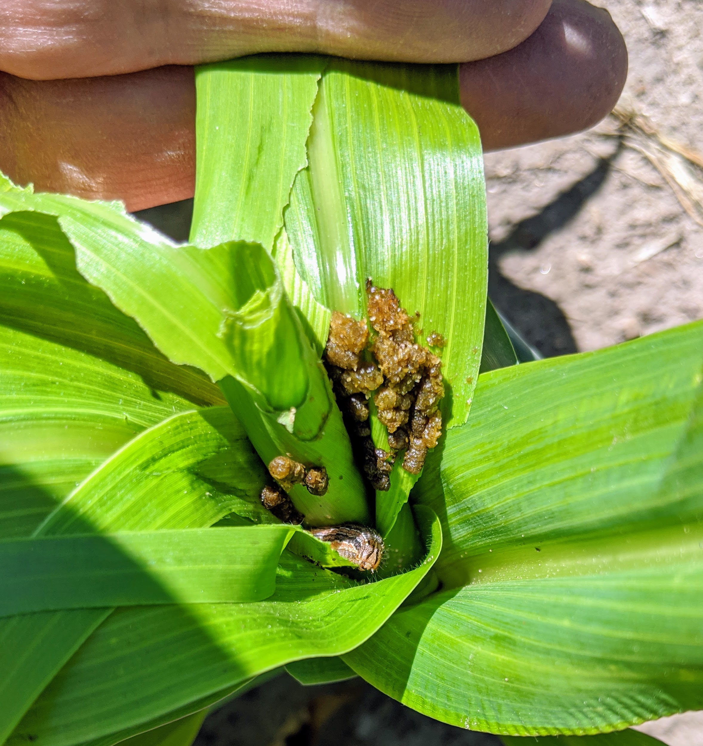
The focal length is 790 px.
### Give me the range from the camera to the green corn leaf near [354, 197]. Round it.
9 cm.

